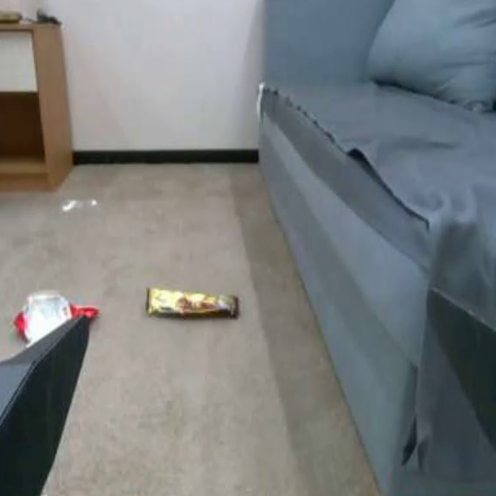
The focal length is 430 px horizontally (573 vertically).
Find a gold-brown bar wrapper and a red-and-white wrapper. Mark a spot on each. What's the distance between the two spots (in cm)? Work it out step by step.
Gold-brown bar wrapper: at (166, 302), depth ~ 93.8 cm
Red-and-white wrapper: at (48, 308), depth ~ 85.8 cm
Gap across the image ~ 22.7 cm
Depth gap = 93.8 - 85.8 = 8.0 cm
Straight-line distance = sqrt(gap across the image**2 + depth gap**2) = sqrt(22.7**2 + 8.0**2) = 24.1 cm
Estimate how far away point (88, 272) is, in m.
1.087
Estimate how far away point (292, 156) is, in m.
0.995
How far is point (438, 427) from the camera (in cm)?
43.2
